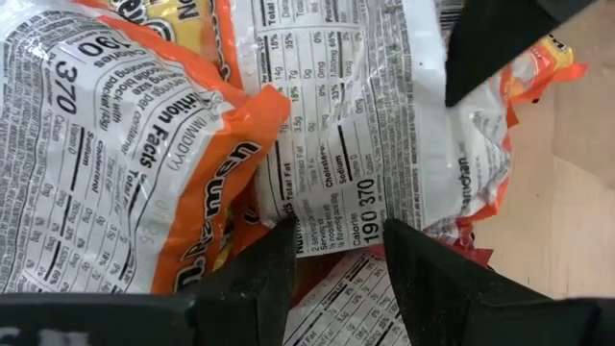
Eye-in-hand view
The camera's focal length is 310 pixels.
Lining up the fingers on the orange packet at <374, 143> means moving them 0.5 inches right and 1.1 inches up.
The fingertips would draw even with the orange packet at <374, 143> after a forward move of 0.3 inches.
